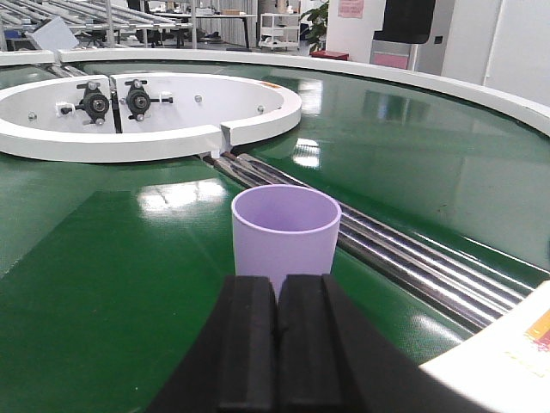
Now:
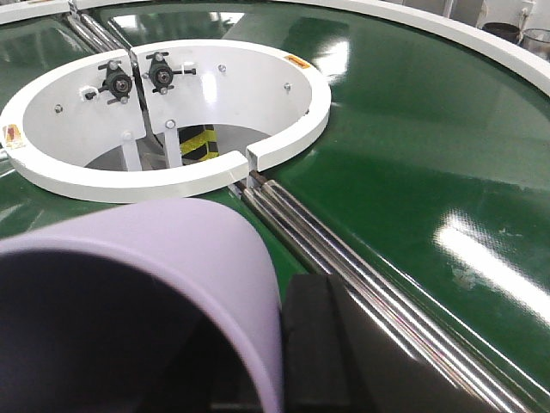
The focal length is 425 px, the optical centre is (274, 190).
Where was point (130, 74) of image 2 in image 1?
[108, 97]
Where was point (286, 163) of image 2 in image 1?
[259, 143]
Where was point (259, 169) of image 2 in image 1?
[232, 142]
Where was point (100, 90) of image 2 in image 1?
[76, 108]
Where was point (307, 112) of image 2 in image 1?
[279, 108]
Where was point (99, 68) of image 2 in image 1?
[78, 87]
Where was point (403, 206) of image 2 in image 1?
[376, 169]
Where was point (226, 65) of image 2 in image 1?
[202, 96]
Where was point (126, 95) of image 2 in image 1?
[102, 117]
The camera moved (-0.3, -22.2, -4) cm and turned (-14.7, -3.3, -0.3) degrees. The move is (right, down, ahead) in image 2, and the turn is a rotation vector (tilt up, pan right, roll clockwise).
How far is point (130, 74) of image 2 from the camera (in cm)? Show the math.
Match in image 1: (108, 97)
Lens distortion: small
Corrected for the turn = (108, 97) rotated by (14.7, 3.3, 0.3) degrees = (122, -24)
Shift in y = -24 - 74 = -98 px
Pixels from centre = -24 - 190 = -214 px
Depth = (focal length · move down - pixels from centre · move ahead) / shift = (425 · (-22.2) - (-214) · (-4)) / (-98) = (-9435 - 856) / (-98) = -10291 / (-98) = 105.0 cm
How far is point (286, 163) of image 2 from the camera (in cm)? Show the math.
Match in image 1: (259, 143)
Lens distortion: small
Corrected for the turn = (259, 143) rotated by (14.7, 3.3, 0.3) degrees = (284, 27)
Shift in y = 27 - 163 = -136 px
Pixels from centre = 27 - 190 = -163 px
Depth = (focal length · move down - pixels from centre · move ahead) / shift = (425 · (-22.2) - (-163) · (-4)) / (-136) = (-9435 - 652) / (-136) = -10087 / (-136) = 74.2 cm
